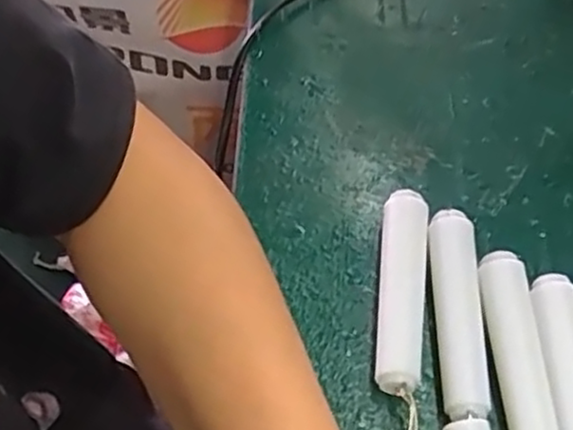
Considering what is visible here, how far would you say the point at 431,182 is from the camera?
34.4 centimetres

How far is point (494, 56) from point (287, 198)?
5.89 inches

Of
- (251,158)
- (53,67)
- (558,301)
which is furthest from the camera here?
(251,158)

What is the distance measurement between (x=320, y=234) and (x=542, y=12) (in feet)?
0.672

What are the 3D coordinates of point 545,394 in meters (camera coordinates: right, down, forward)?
(0.097, 0.067, 0.264)

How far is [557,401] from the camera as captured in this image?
10.38 inches

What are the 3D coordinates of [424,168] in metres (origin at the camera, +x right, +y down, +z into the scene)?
(0.067, -0.023, 0.350)

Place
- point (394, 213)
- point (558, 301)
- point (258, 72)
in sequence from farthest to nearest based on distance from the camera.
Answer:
point (258, 72), point (394, 213), point (558, 301)

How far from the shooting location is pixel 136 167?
0.909 feet

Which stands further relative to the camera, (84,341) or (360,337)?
(84,341)

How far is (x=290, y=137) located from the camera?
1.194 feet

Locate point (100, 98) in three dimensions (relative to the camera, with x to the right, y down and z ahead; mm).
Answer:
(-71, -45, 280)

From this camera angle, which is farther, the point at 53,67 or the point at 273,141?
the point at 273,141

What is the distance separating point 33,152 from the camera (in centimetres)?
25.1

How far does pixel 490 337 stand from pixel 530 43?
0.641ft

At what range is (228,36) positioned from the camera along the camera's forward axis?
2.226 ft

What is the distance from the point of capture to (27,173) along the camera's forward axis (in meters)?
0.254

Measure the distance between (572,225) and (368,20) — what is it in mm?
179

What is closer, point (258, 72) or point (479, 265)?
point (479, 265)

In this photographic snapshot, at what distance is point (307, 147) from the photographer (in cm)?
36.0

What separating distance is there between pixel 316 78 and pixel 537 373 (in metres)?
0.201

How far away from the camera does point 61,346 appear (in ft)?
1.477

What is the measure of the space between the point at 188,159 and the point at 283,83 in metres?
0.116
